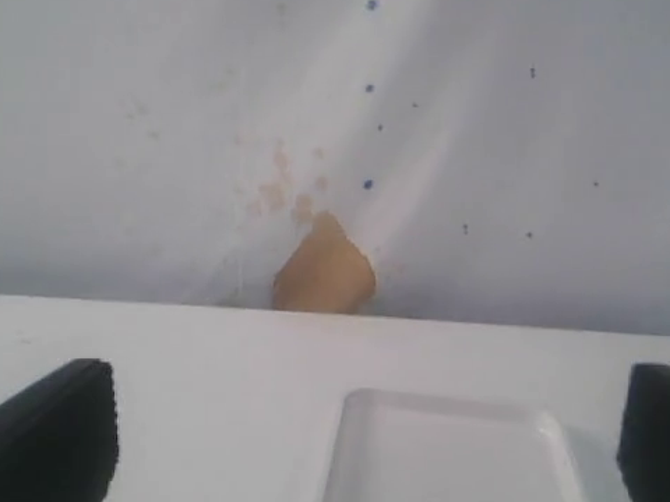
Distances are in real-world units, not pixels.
Measured point to point, the spot at pixel <613, 135> and the spot at pixel <653, 78> are 7 cm apart.
Measured in 3D, the distance from the spot at pixel <371, 473> to the spot at pixel <600, 321> is 41 cm.
The camera sees the spot at pixel <250, 179> at a depth of 73 cm.
The depth at the spot at pixel <434, 214> is 74 cm.
